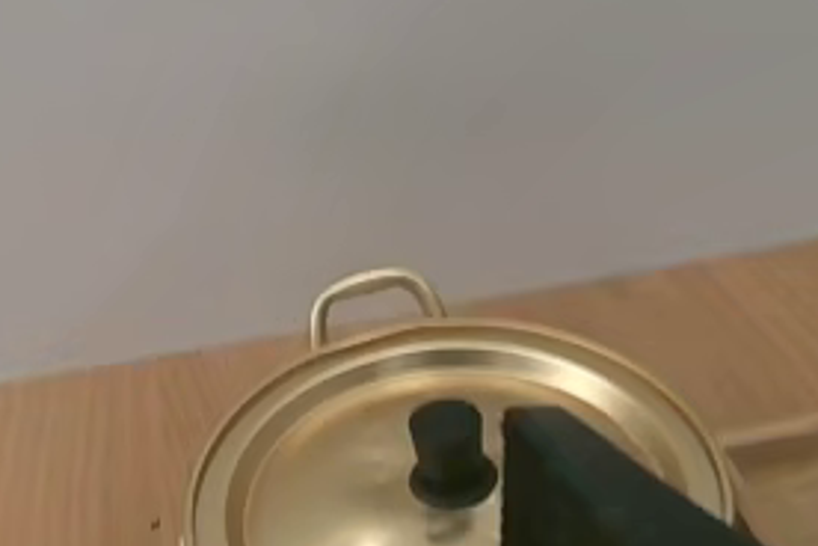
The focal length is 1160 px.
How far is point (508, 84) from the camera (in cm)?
52.3
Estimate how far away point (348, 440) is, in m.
0.391
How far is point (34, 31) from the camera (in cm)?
48.7
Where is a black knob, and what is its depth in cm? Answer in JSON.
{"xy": [449, 452], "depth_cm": 34.5}
